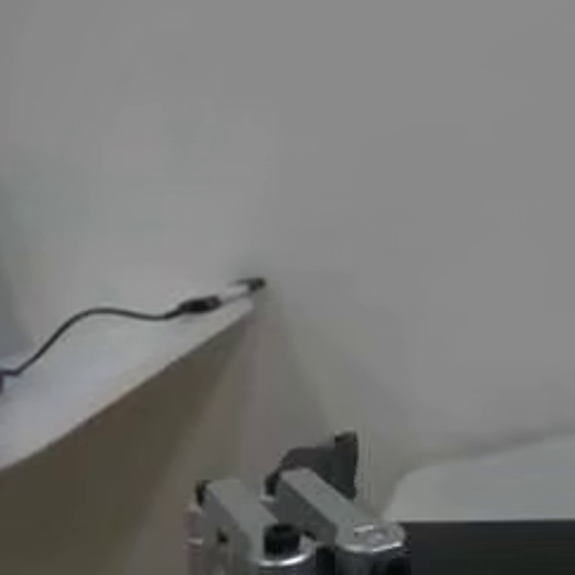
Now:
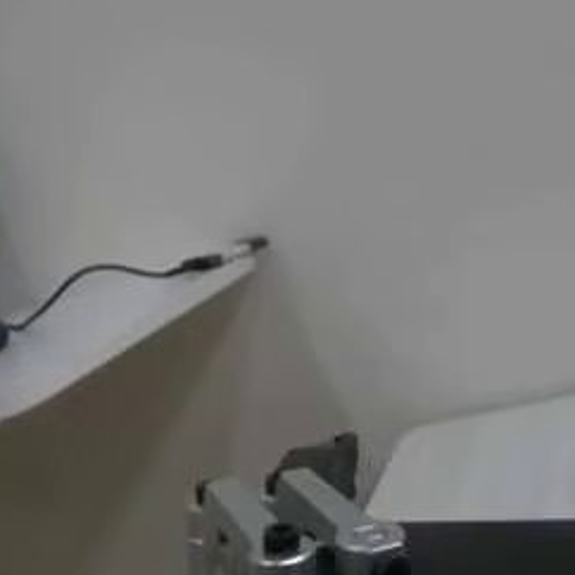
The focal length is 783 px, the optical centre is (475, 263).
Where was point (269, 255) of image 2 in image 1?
[267, 296]
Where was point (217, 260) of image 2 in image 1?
[214, 301]
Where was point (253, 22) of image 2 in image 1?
[251, 65]
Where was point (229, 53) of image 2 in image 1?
[227, 96]
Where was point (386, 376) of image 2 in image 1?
[385, 417]
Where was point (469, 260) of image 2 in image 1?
[468, 299]
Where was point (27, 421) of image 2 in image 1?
[21, 467]
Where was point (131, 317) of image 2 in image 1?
[129, 361]
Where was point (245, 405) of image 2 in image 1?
[243, 448]
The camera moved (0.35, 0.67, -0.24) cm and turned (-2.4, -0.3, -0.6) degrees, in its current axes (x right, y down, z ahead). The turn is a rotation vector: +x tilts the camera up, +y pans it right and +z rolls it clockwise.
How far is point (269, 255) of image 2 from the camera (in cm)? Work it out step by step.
In image 1: (267, 296)
Lens distortion: small
Corrected for the turn = (267, 296) rotated by (2.4, 0.3, 0.6) degrees = (271, 261)
Disparity in y = 261 - 255 = 6 px, too small to triangulate
Depth by eye ~ 77.6 cm
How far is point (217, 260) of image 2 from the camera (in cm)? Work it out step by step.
In image 1: (214, 301)
Lens distortion: small
Corrected for the turn = (214, 301) rotated by (2.4, 0.3, 0.6) degrees = (219, 265)
Disparity in y = 265 - 260 = 5 px, too small to triangulate
Depth by eye ~ 72.5 cm
